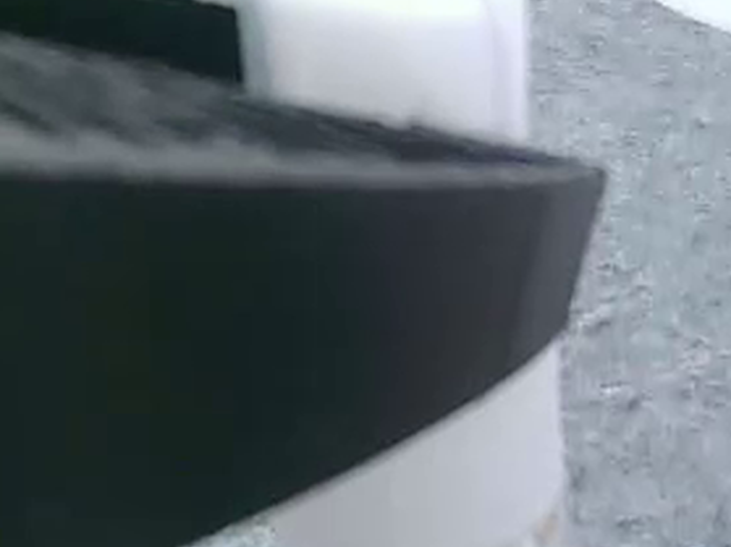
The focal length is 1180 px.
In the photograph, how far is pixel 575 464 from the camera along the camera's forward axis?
11.21 inches

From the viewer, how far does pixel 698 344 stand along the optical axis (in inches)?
12.45

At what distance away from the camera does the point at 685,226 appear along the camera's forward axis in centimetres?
35.8

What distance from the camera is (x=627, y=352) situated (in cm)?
31.4

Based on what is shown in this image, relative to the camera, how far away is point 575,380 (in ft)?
1.005

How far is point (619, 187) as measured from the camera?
0.376 m
